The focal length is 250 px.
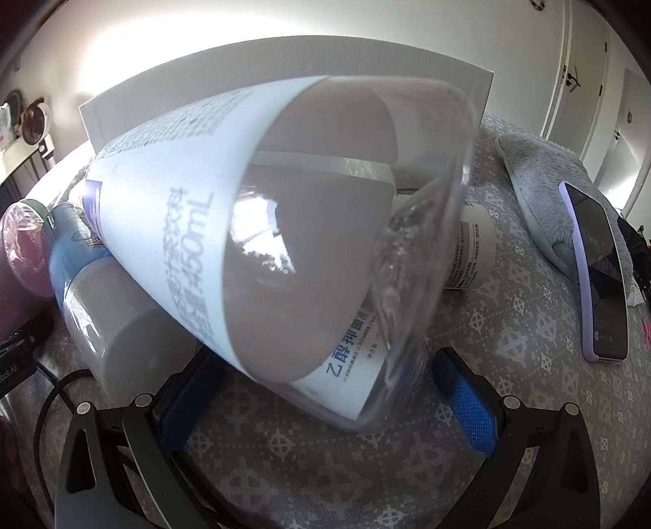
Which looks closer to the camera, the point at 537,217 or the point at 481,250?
the point at 481,250

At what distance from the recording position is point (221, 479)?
7.5cm

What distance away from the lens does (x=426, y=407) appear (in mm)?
101

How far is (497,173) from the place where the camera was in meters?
0.249

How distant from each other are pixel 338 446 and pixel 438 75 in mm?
227

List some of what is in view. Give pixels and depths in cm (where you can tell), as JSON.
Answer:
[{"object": "clear plastic bottle", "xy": [309, 227]}, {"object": "white bottle", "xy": [471, 252], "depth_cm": 11.4}, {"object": "lavender cup", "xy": [25, 244]}, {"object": "blue bottle", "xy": [101, 309]}]

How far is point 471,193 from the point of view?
20.9 centimetres

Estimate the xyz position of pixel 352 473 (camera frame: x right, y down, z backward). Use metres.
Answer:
(0.011, 0.084, -0.082)

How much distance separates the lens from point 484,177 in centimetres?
23.6

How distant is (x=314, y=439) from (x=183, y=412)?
5.6 cm

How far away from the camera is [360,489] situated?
3.05 inches

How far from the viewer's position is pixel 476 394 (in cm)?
6.8

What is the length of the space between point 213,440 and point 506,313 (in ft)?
0.587

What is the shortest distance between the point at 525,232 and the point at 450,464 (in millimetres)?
207

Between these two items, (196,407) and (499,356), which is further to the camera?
(499,356)

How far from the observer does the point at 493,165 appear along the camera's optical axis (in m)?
0.265

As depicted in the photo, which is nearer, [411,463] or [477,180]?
[411,463]

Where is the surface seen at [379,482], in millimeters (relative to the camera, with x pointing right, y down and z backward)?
(23, 88, -79)
